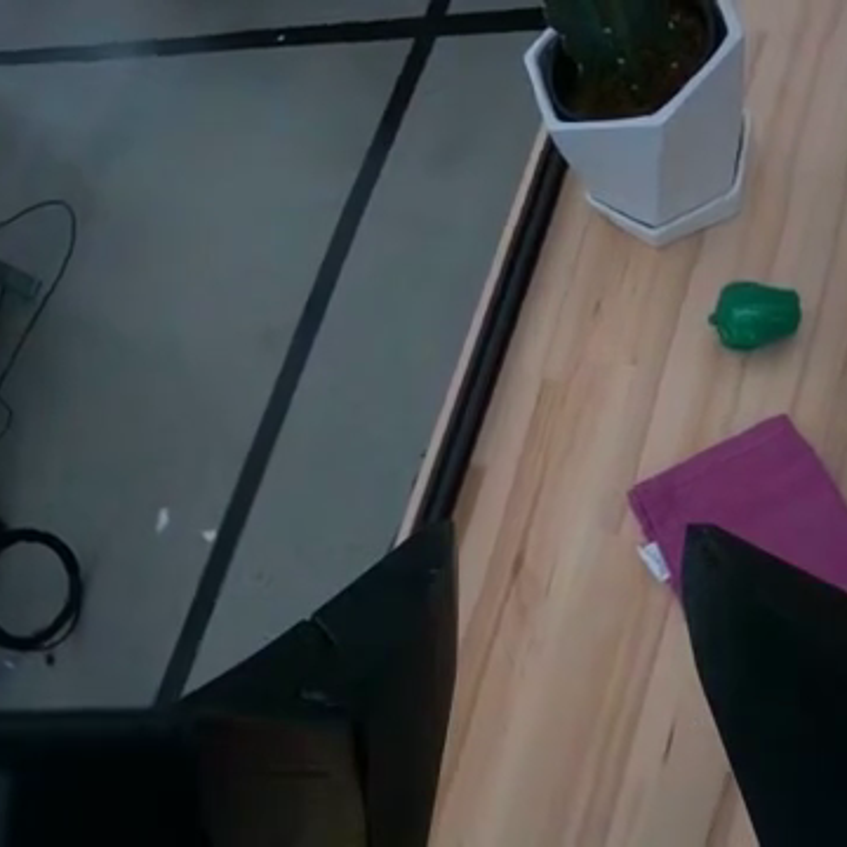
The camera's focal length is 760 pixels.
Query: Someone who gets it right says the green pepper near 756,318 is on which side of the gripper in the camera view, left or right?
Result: right
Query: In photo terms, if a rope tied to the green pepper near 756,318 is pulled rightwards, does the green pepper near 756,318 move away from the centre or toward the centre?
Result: away from the centre
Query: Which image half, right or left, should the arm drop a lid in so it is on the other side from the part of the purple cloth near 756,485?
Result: left
